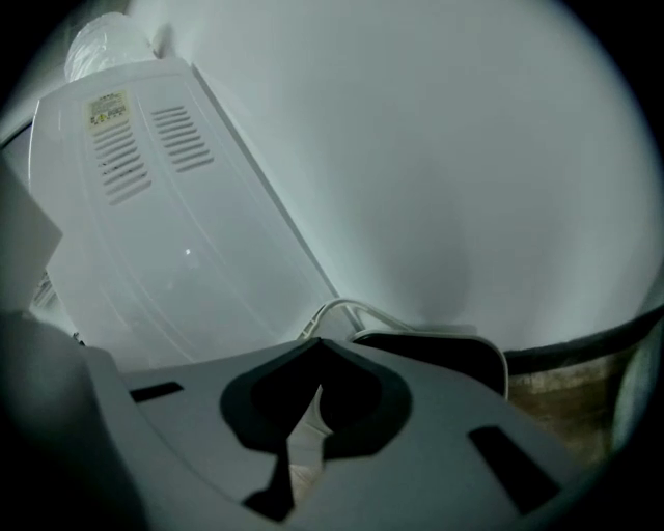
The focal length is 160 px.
From this vantage point, how far off is the point at (474, 233) in m? Answer: 0.098
Is the gap between the camera and the point at (394, 123) smaller than 0.15 m? True or false? Answer: True
How distant is the point at (329, 118) from the point at (452, 282) in m? Answer: 0.191
What distance separates the point at (362, 216) from the camera in m? Answer: 0.156
checking depth order, the point at (452, 282) or the point at (329, 118) nearer the camera? Answer: point at (329, 118)
